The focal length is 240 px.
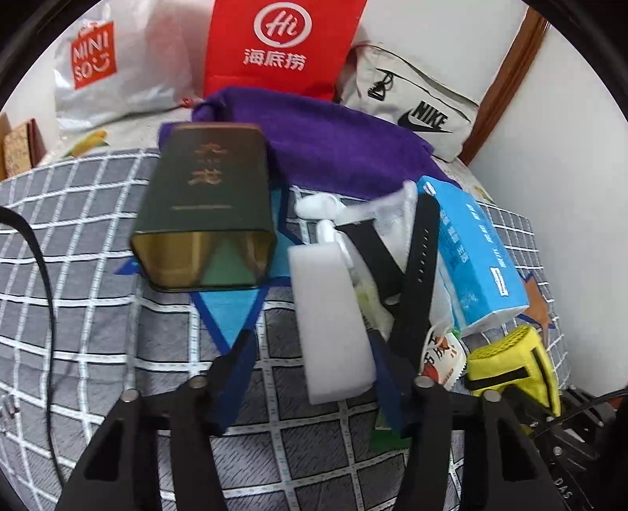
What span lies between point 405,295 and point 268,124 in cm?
29.5

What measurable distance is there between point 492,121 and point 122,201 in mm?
870

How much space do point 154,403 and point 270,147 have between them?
0.20 m

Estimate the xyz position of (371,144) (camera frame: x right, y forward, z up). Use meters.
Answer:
(0.091, 0.349, 0.177)

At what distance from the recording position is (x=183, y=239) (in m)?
0.11

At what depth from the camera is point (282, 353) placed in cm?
13.7

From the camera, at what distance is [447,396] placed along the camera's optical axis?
6.2cm

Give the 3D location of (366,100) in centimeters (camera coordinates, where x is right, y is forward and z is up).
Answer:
(9.2, 35.7, 27.3)

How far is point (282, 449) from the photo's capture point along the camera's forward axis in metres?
0.10

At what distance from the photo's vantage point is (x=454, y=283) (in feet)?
0.60

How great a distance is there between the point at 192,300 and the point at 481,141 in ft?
2.75

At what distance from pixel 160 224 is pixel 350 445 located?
0.16m

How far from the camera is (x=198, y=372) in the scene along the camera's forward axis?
11.5 cm

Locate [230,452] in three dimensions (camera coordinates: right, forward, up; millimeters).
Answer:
(-45, 93, -105)

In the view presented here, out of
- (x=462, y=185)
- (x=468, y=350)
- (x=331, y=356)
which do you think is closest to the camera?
(x=331, y=356)

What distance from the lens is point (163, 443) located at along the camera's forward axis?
8.0 cm

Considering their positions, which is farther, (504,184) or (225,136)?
(504,184)

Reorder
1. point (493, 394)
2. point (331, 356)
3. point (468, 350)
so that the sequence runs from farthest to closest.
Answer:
point (468, 350) > point (331, 356) > point (493, 394)

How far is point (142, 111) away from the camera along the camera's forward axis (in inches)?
10.00

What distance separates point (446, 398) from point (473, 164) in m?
0.81

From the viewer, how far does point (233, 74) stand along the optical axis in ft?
0.98

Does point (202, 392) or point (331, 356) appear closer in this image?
point (202, 392)

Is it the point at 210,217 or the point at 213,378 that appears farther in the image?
the point at 210,217
